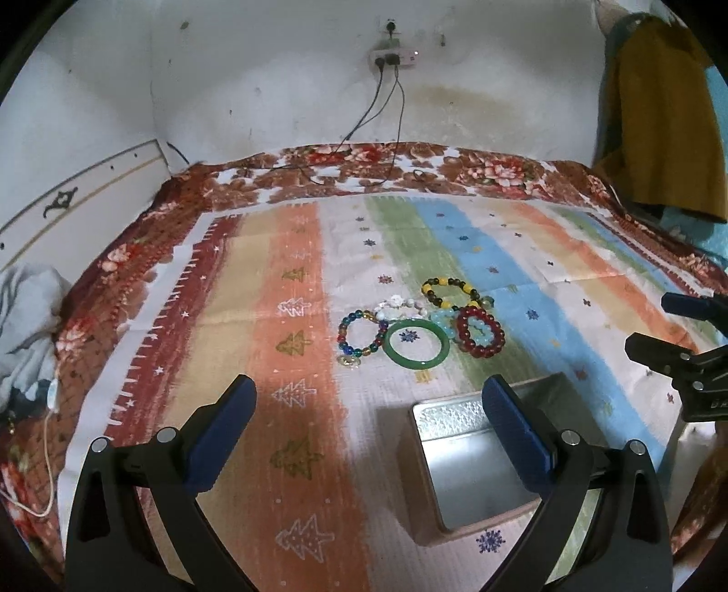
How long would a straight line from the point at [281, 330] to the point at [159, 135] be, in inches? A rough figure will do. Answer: 45
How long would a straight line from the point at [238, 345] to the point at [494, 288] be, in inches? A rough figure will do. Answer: 15
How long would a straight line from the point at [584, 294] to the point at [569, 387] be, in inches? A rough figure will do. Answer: 12
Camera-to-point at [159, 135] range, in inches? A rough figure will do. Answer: 30
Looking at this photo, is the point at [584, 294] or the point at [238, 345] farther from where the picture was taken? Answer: point at [584, 294]
